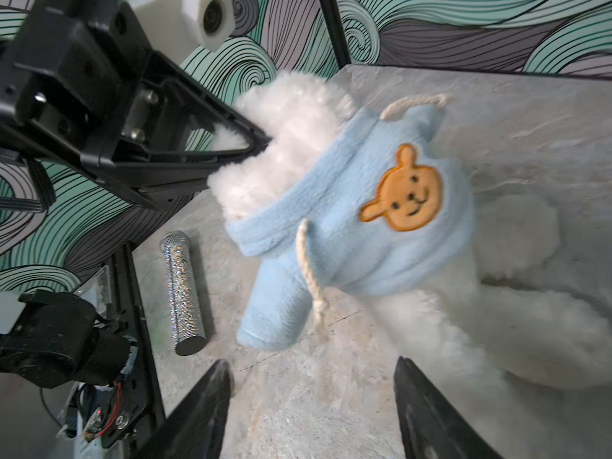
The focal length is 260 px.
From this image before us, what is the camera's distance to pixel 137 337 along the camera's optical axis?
41.7 cm

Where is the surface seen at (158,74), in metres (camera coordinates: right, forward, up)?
(-0.077, 0.135, 0.076)

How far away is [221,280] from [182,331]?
96 millimetres

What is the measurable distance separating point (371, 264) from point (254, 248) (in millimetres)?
59

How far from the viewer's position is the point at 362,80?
2.042 ft

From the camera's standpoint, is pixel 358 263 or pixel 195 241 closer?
pixel 358 263

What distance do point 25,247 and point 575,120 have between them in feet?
3.12

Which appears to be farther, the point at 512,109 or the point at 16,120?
the point at 512,109

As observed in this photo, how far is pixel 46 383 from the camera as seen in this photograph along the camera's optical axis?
31.2cm

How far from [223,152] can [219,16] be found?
10.5 cm

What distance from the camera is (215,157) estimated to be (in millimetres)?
139

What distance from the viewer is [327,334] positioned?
304mm

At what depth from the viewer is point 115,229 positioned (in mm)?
605

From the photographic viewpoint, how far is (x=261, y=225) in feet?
0.41

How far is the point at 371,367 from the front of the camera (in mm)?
266

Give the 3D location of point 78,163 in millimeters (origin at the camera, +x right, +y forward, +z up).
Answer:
(-113, 130, 31)

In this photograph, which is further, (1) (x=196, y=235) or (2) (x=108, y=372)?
(1) (x=196, y=235)

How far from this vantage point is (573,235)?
25.7cm

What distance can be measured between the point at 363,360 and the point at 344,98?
0.24m

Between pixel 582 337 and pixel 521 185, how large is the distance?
204 mm

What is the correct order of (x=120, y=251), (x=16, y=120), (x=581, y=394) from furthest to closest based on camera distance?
1. (x=120, y=251)
2. (x=581, y=394)
3. (x=16, y=120)

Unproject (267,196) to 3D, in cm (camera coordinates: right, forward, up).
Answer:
(-1.8, 12.6, 1.5)

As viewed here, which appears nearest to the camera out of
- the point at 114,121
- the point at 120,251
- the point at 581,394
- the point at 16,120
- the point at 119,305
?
the point at 16,120
